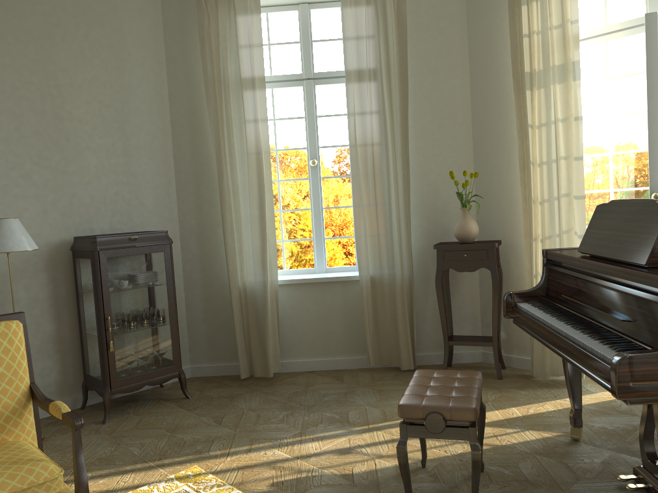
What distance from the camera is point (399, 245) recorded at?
16.4ft

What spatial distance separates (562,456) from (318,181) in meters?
3.19

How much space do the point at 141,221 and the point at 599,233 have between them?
3667mm

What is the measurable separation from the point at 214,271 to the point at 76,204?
1.31 meters

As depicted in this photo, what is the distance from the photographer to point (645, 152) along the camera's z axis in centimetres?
438

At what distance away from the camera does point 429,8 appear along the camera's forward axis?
504 cm

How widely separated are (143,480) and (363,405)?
1.66 meters

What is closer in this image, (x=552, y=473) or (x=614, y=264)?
(x=614, y=264)

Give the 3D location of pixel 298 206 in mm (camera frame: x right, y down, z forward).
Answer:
(-296, -380, 5526)

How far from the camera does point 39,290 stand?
446 cm

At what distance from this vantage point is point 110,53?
482 cm

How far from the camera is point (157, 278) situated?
4.54 m

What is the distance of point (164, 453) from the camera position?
365cm

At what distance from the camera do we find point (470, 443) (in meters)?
2.60

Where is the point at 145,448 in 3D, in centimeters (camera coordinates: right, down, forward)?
(-119, 131, 375)

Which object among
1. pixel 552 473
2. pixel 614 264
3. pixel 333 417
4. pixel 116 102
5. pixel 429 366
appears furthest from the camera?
pixel 429 366

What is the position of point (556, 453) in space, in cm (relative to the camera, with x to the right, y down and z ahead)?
(130, 119, 331)

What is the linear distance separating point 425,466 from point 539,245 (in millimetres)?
2134

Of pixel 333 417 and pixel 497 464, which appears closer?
pixel 497 464

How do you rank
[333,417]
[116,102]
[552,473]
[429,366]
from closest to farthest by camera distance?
[552,473] → [333,417] → [116,102] → [429,366]

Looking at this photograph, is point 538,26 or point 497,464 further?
point 538,26

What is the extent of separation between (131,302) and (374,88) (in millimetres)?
2657

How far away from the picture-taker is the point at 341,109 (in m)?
5.45
